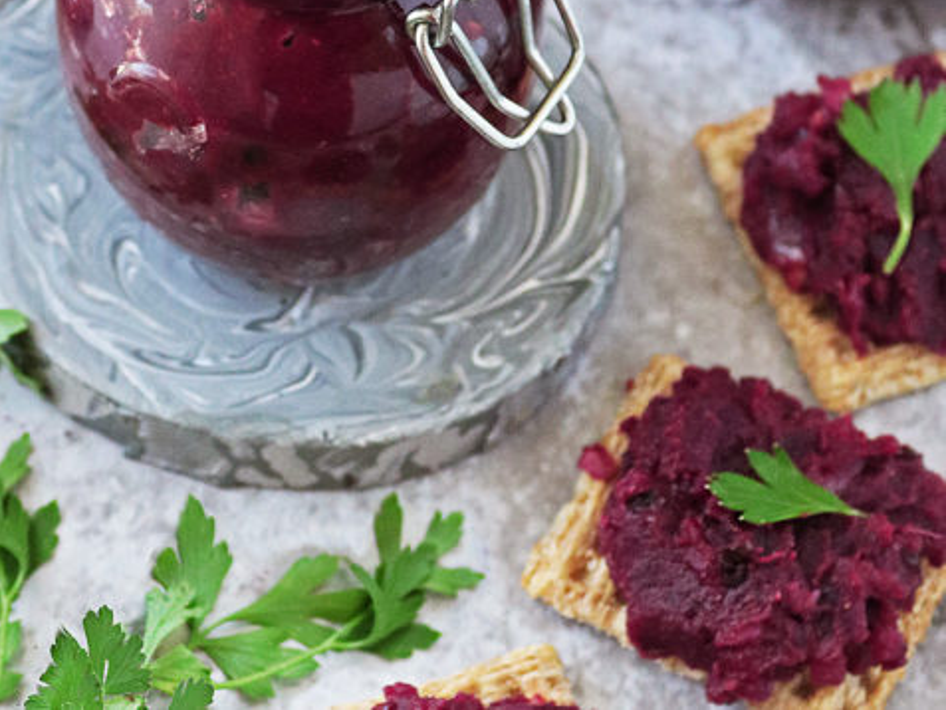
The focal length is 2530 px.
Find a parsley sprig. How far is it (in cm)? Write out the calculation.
Position in the image: (258, 627)
Edges: (28, 703), (480, 576)
Span in the image = √((480 − 28)² + (703 − 576)²) = 470 px
Real span ≈ 7.0 cm
Depth = focal length × real span / span in the image = 2530 × 7.0 / 470 = 37.7 cm
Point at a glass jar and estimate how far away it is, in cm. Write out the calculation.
Position in the image: (300, 54)
Edges: (62, 42), (574, 66)
Span in the image = √((574 − 62)² + (66 − 42)²) = 513 px
Real span ≈ 7.0 cm
Depth = focal length × real span / span in the image = 2530 × 7.0 / 513 = 34.5 cm
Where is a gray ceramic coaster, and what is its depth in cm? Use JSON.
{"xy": [252, 338], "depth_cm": 39.2}
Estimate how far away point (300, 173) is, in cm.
34.7
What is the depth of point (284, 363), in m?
0.390
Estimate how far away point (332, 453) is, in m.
0.385
